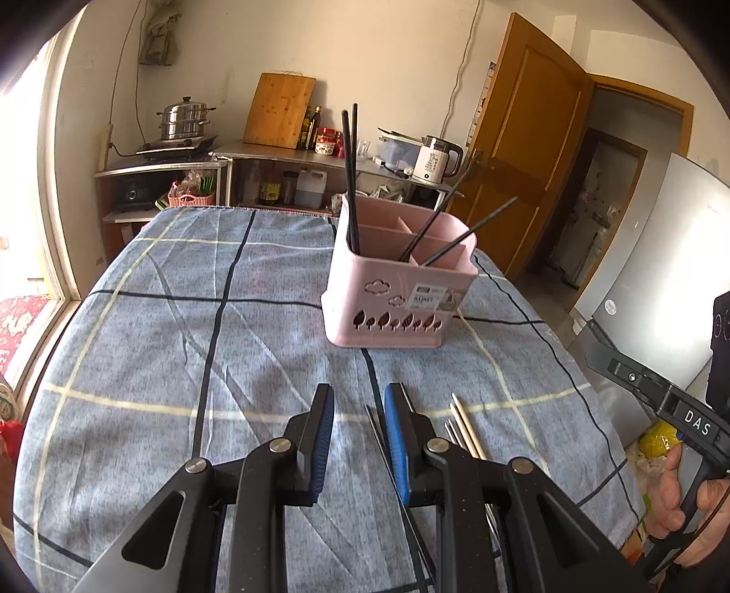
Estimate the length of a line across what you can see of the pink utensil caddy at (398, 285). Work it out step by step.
True size ≈ 17.3 cm
Edges: (385, 347), (417, 206)
Size in pixels = sqrt((417 - 385)^2 + (347 - 206)^2) = 145 px
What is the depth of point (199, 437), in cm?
18.4
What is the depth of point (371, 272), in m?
0.254
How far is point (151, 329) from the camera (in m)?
0.244
